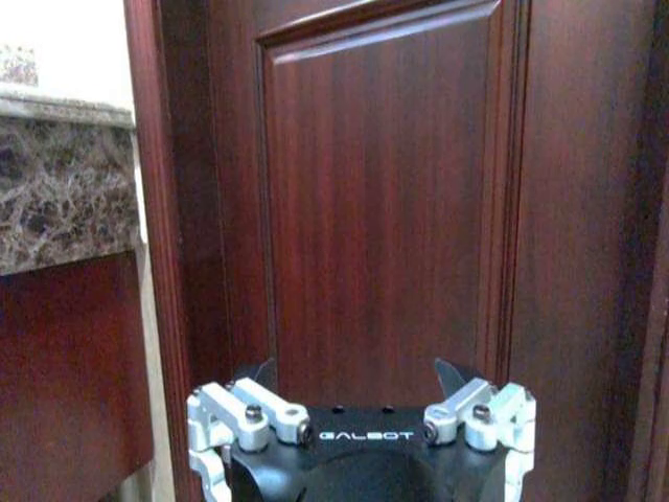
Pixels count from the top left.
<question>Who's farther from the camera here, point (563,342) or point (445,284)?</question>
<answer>point (445,284)</answer>
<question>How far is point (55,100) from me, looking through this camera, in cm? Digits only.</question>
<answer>53.3</answer>
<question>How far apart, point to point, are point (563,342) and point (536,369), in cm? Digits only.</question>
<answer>4.5</answer>
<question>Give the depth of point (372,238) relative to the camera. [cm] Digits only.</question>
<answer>55.8</answer>
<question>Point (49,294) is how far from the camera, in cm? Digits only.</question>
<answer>60.0</answer>
